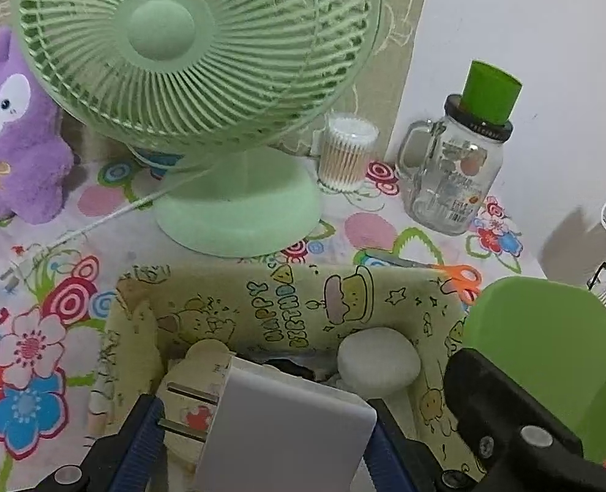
Q1. Can you tell how far the purple plush toy located at <14, 140> is from the camera (mm)? Just the number.
A1. 279

Q2. What's the distance to the surface at <394, 63> from the camera position (mm)? Just the number.
A2. 406

Q3. Need depth of the white plug adapter located at <284, 440> from the camera. Use mm. Just the number.
A3. 85

